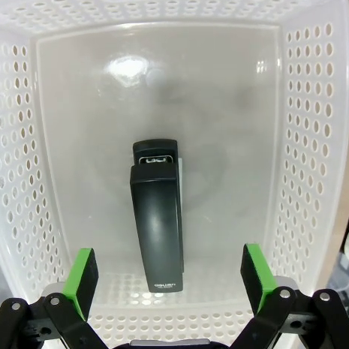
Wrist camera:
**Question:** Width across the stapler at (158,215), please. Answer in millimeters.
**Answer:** ~29 millimeters

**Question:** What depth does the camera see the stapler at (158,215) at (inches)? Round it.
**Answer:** ~7 inches

